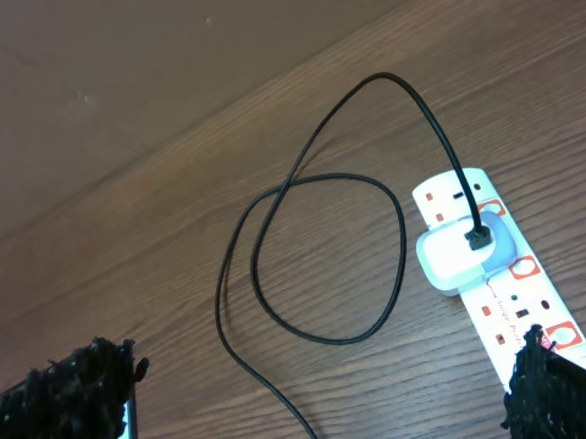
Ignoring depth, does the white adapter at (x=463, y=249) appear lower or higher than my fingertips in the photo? higher
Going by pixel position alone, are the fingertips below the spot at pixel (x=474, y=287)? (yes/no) yes
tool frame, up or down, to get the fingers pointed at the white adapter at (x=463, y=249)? down
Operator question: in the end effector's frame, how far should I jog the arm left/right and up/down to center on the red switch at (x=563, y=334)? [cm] right 16.7 and down 11.8
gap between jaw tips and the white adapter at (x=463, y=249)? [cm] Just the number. 22.3
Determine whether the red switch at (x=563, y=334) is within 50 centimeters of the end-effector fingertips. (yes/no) yes
